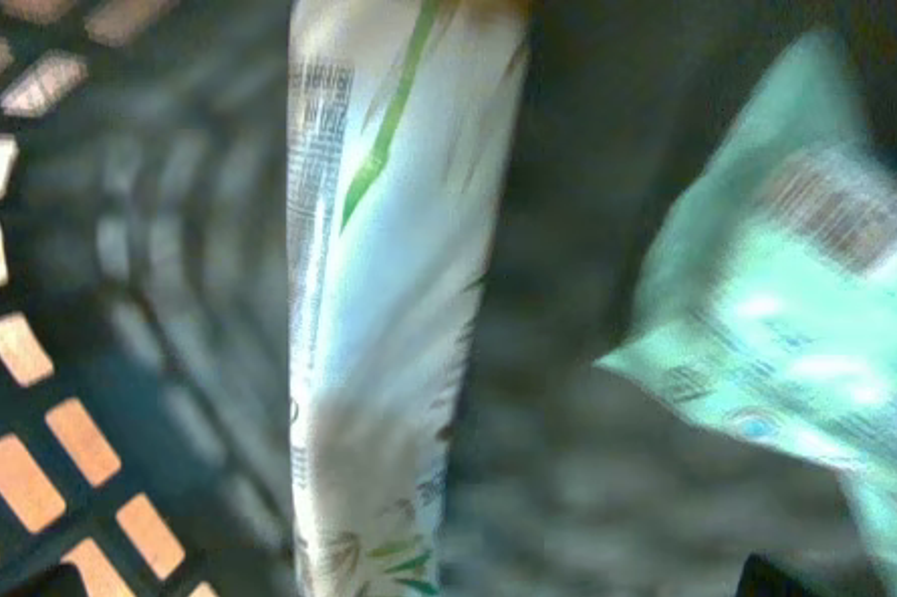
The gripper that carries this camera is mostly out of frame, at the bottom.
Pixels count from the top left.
am i left of the pale green packet
Write 1 for yes and 0 for no. 1
4 inches forward along the gripper axis — would that still leave it short of the pale green packet? Write 1 for yes and 0 for no. 0
On the wrist camera, does the arm need to shift up or down to be pointed dead at the pale green packet? Reply in plain English. As shown by the wrist cam, the gripper reaches the pale green packet in aim by moving up.
